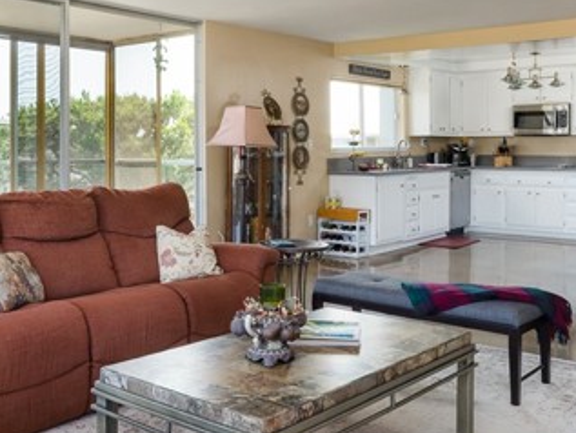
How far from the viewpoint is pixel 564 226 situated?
971 centimetres

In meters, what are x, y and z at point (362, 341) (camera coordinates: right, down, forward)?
(0.28, 0.47, 2.80)

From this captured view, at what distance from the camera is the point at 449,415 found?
11.0 feet

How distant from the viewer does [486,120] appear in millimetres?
10563

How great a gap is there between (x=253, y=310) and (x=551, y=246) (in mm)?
7079

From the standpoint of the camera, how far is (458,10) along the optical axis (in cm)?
604

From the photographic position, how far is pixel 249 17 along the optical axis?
6.35 metres

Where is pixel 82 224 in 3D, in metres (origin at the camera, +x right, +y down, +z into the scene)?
(-1.15, 0.04, 3.98)

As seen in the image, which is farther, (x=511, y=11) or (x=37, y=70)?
(x=511, y=11)

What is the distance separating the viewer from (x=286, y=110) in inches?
296

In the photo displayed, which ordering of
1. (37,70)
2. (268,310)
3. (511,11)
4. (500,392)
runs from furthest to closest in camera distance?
(511,11) > (37,70) > (500,392) > (268,310)

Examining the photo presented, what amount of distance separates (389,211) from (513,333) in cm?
516

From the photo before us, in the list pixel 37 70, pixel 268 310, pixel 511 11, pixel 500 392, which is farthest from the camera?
pixel 511 11

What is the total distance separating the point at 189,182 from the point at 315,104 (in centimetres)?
204

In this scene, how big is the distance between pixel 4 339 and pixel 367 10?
426 centimetres

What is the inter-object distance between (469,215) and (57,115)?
6.77 meters

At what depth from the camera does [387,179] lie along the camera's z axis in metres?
8.44

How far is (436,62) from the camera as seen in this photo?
1017 centimetres

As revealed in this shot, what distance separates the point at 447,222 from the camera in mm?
9942

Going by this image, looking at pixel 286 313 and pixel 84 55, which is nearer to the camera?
pixel 286 313

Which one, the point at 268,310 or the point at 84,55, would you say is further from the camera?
the point at 84,55

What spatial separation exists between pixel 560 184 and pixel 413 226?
212 centimetres

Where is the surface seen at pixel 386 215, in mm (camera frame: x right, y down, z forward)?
(1107, -16, 8463)
